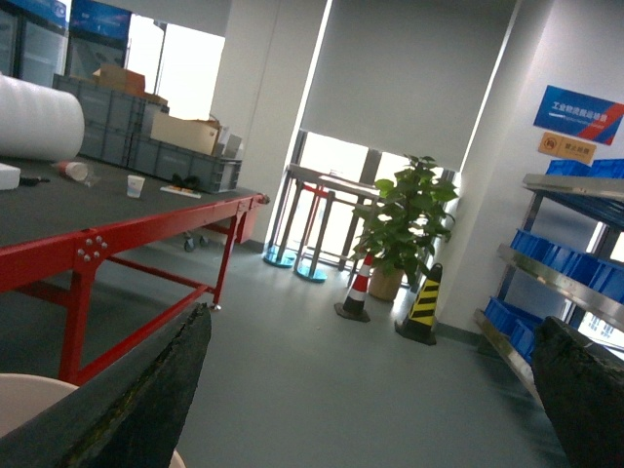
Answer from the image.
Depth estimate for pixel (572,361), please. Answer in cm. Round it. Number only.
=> 8
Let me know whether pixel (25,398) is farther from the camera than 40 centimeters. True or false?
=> False.
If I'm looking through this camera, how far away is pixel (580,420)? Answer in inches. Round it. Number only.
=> 3
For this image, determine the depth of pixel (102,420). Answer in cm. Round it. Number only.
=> 6
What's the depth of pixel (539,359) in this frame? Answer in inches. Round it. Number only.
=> 4
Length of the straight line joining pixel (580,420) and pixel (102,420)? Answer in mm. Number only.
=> 92
